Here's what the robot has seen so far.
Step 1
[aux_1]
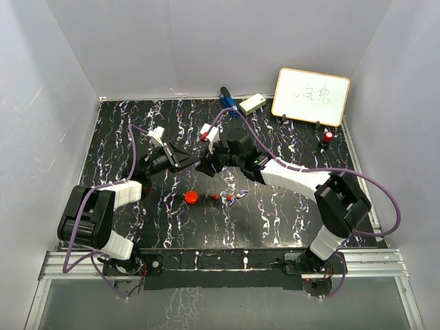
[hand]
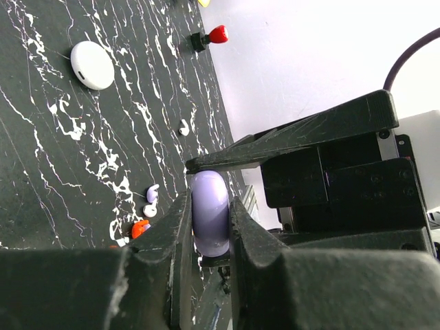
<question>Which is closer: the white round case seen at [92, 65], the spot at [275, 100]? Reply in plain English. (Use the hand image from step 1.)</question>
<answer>Closer: the white round case seen at [92, 65]</answer>
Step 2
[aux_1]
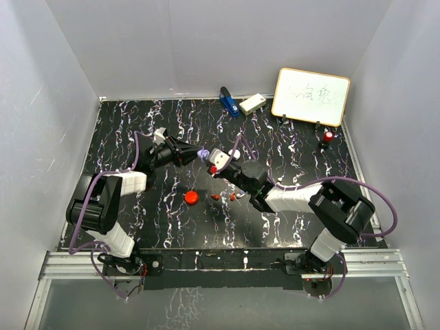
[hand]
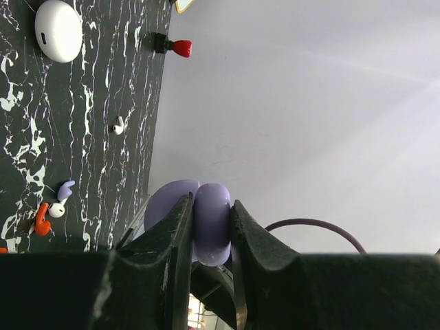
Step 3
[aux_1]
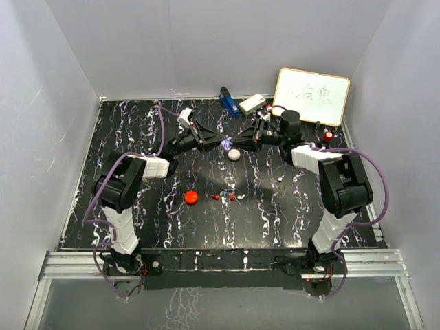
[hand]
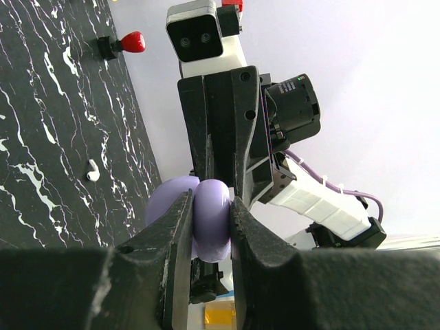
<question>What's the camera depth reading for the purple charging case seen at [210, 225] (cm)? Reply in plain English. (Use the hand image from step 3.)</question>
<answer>The purple charging case seen at [210, 225] sits about 13.5 cm away.</answer>
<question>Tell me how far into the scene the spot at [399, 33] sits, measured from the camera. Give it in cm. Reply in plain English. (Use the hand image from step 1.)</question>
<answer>Estimated at 60.6 cm.</answer>
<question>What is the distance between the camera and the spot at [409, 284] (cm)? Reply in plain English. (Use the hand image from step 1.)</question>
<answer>Maybe 3.3 cm.</answer>
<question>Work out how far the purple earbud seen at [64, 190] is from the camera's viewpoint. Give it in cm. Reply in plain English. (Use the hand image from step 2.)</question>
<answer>Estimated at 30.3 cm.</answer>
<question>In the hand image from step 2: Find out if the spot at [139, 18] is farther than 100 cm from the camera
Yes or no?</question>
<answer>no</answer>
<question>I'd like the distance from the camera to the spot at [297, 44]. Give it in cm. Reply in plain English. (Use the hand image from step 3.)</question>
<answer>61.6 cm or so.</answer>
